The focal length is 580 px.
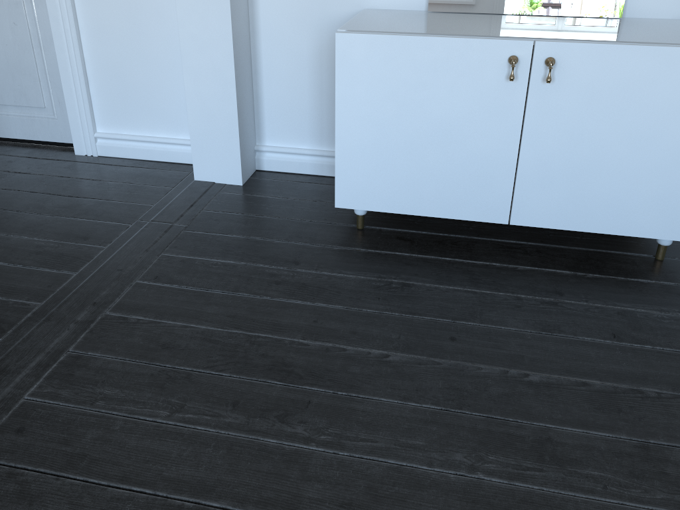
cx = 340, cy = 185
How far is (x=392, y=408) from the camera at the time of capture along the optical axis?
1379 millimetres

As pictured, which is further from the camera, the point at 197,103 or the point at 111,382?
the point at 197,103

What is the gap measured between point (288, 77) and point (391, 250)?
3.03ft

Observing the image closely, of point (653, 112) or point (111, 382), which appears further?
point (653, 112)

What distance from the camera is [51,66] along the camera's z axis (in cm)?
279

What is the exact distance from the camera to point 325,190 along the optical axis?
98.4 inches

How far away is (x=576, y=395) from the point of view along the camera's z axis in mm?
1420

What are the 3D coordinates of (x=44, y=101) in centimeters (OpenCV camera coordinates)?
(-145, -41, 288)

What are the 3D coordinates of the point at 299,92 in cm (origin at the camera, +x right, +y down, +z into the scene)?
(-18, -40, 253)

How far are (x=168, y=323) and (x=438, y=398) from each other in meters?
0.78

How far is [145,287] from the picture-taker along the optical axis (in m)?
1.83

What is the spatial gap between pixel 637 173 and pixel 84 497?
1706mm

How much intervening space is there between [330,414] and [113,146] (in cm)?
194

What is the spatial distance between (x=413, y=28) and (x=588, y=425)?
5069 mm

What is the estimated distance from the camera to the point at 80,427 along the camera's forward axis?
1.32 m

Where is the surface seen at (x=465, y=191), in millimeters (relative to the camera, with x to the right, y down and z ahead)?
(419, 21, 1956)

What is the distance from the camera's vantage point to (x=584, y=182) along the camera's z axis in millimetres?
1862

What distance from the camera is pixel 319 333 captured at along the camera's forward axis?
64.1 inches

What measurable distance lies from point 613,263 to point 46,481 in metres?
1.75

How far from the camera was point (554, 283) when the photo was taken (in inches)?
73.4

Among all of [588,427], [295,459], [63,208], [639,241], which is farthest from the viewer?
[63,208]

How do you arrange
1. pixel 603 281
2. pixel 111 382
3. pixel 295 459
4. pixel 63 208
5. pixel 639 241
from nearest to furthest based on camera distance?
pixel 295 459, pixel 111 382, pixel 603 281, pixel 639 241, pixel 63 208
